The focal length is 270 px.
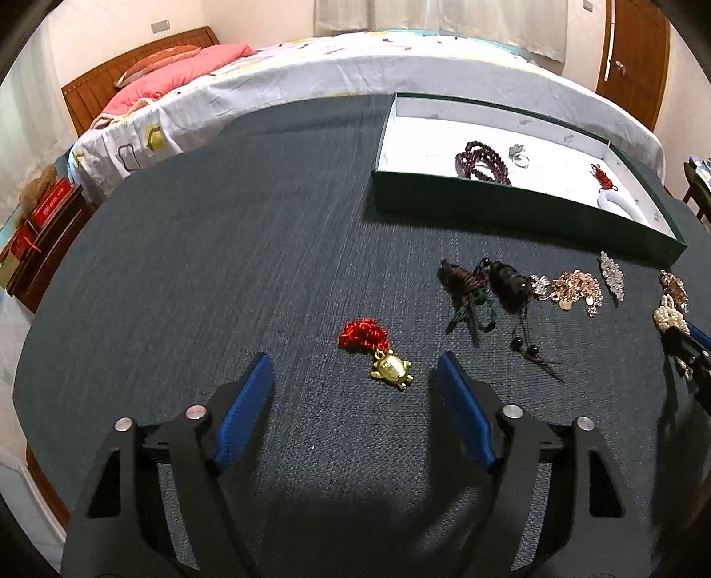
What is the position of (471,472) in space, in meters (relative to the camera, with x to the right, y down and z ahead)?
(0.051, 0.082, 0.093)

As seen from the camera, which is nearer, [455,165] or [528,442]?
[528,442]

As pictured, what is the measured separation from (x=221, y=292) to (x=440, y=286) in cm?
13.4

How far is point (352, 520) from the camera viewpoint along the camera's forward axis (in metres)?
0.086

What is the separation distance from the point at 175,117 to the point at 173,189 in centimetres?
47.1

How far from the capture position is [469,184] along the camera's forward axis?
15.1cm

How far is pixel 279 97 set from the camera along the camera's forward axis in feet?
1.489

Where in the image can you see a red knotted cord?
[362,334]

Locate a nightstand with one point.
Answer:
[45, 235]

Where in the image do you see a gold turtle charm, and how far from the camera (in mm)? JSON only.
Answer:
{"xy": [391, 371], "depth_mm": 119}

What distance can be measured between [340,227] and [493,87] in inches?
18.32

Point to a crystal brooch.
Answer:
[613,274]

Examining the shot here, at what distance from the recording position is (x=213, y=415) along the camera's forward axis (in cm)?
7.0

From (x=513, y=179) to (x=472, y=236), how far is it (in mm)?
99

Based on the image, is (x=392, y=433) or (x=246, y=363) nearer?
(x=392, y=433)

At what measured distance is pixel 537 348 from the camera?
116mm

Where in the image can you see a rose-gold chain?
[573, 289]

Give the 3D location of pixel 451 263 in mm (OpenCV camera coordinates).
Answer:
(58, -14, 158)

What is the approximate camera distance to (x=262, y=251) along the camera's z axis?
17.6 centimetres

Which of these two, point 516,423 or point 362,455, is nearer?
point 516,423

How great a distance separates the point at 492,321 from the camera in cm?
13.3

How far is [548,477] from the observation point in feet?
0.270
